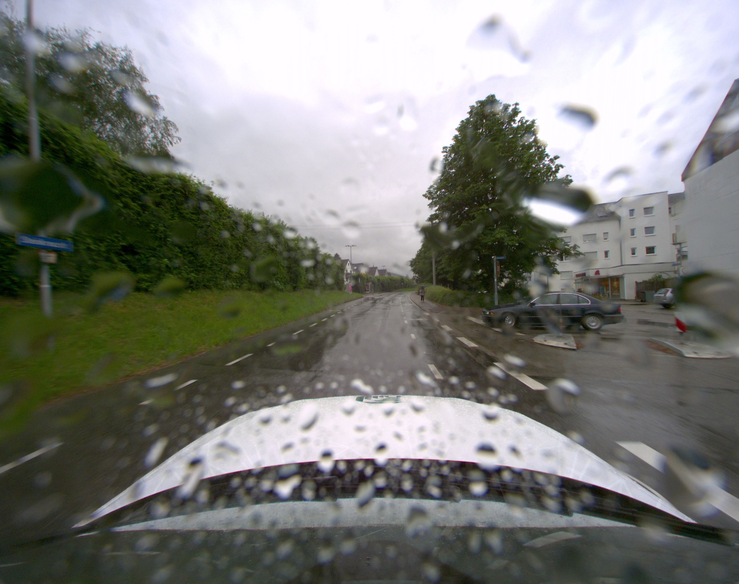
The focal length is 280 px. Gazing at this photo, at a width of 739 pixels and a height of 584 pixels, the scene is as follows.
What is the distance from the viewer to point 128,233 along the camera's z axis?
856 cm

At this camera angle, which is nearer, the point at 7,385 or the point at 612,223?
the point at 7,385

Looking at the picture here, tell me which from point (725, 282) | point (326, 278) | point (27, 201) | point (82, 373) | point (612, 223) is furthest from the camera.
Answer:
point (612, 223)

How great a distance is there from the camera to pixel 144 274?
8949 mm

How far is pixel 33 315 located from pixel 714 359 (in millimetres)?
14333

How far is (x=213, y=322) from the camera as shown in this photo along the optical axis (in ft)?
31.0

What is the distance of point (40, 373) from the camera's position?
4.39 meters

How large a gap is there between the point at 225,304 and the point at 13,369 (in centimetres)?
768

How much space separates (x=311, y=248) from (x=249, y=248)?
504 inches

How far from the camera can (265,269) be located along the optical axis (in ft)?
59.8

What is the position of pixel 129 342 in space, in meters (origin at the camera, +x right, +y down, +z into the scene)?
(-5.65, 1.17, 6.37)

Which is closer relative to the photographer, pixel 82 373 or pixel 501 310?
pixel 82 373

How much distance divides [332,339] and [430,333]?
3.26 m

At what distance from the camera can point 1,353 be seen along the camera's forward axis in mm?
4468

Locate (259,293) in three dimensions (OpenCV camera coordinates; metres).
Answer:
(-7.09, 0.20, 16.98)

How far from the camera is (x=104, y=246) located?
24.6 feet

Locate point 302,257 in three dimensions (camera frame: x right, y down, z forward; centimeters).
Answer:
(-652, -294, 2489)

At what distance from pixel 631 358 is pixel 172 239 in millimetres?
13766

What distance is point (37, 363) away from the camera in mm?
4591

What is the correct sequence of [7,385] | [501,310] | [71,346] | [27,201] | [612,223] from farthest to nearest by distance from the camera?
1. [612,223]
2. [501,310]
3. [27,201]
4. [71,346]
5. [7,385]

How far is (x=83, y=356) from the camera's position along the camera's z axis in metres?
5.18

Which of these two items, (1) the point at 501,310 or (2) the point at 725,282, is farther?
(2) the point at 725,282

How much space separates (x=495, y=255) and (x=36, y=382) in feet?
63.2
